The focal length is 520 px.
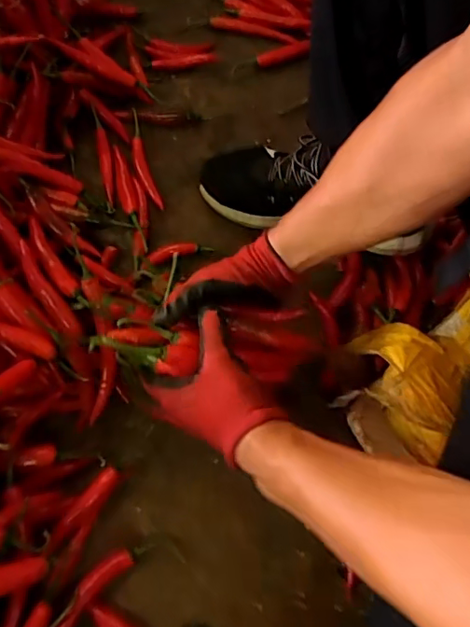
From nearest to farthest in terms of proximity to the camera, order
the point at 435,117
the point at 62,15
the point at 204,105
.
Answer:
the point at 435,117 < the point at 62,15 < the point at 204,105

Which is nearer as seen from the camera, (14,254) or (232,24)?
(14,254)

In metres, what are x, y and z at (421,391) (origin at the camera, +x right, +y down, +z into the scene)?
(0.160, 0.055, 0.499)

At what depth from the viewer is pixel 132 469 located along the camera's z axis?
1.903 ft

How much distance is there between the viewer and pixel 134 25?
0.715 metres

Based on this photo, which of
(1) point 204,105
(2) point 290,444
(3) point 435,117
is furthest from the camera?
(1) point 204,105

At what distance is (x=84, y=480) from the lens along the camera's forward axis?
0.576 meters

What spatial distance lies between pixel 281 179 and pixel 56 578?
442mm

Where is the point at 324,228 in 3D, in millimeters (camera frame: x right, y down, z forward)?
(76, -78, 444)

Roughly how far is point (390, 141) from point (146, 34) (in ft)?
1.716

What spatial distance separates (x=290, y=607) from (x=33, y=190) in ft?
1.645

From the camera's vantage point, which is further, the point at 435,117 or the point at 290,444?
the point at 290,444

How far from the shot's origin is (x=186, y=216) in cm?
66.3

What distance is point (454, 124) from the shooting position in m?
0.339

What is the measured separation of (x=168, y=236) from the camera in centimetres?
65.5

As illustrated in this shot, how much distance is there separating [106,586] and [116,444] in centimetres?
11.6

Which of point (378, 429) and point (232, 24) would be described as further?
point (232, 24)

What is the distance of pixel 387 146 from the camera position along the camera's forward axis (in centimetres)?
37.8

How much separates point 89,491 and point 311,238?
32.8cm

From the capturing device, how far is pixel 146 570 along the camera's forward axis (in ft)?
1.890

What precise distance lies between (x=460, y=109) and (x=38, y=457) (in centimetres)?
48.8

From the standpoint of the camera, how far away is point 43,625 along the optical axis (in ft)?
1.688

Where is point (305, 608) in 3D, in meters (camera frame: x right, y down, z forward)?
(0.062, 0.254, 0.585)
